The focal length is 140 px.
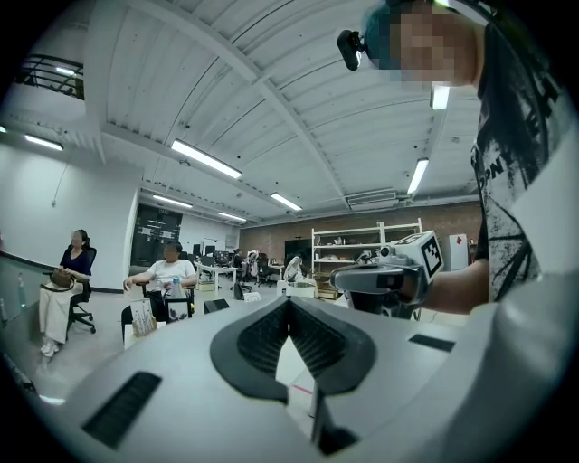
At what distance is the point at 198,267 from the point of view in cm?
340.8

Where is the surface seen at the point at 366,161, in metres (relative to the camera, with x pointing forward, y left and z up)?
(2.284, -1.544, 1.337)

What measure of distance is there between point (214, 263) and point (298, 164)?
119.66 inches

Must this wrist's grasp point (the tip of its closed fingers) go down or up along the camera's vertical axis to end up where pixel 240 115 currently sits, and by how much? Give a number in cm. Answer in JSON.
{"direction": "up", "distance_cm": 161.7}

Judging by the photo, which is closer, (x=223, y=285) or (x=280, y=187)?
(x=280, y=187)

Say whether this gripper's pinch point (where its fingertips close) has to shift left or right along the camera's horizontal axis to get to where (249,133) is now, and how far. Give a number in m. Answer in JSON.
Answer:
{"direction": "left", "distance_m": 0.605}

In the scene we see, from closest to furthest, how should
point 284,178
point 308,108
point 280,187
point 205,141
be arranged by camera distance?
point 308,108, point 205,141, point 284,178, point 280,187

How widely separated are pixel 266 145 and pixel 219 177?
137.3cm

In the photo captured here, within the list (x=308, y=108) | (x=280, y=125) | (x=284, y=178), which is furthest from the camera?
(x=284, y=178)

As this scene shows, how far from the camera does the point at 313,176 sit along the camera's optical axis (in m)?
3.005

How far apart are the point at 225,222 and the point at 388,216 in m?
5.814

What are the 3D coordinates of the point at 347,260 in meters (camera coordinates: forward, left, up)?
(3.519, -1.649, -0.863)

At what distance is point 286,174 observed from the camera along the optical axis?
9.737 ft

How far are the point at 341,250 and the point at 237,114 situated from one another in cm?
415.1

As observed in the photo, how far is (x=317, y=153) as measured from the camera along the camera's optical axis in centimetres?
197.4

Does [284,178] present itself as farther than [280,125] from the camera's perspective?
Yes

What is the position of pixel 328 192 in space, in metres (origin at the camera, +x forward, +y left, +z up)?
(3.698, -1.161, 1.065)

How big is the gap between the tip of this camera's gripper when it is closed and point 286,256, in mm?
4925

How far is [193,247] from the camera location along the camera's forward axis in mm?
4032

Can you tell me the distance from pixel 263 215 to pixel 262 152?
130.87 inches

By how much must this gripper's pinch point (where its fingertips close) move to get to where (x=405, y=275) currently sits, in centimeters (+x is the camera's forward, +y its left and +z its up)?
(4.8, -16.5, -1.4)

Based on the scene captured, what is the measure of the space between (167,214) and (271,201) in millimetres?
3998

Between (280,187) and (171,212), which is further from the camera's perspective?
(171,212)

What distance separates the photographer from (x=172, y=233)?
4.185 metres

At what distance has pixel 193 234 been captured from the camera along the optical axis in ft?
14.790

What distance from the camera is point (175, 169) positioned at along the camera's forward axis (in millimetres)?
2481

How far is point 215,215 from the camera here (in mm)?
4854
